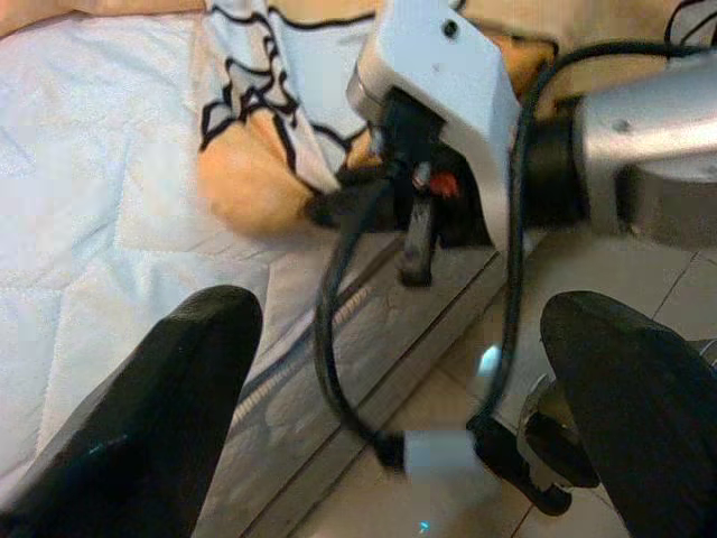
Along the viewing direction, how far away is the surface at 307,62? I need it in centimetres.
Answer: ~27.8 centimetres
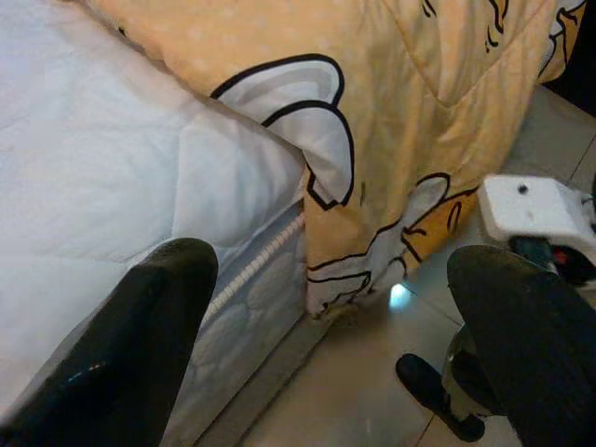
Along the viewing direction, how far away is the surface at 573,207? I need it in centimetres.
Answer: ~21.4 centimetres
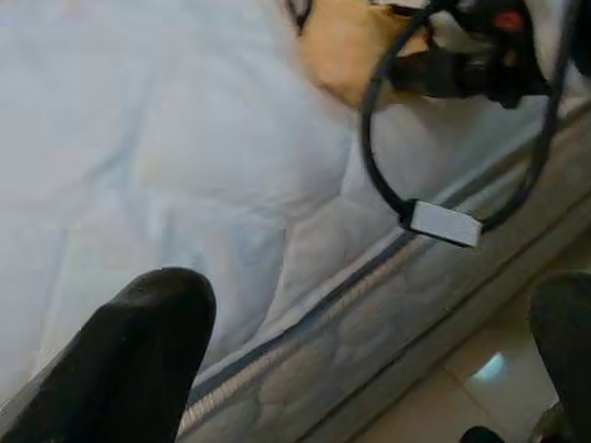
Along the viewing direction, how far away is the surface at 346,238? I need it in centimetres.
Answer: ~28.6 centimetres
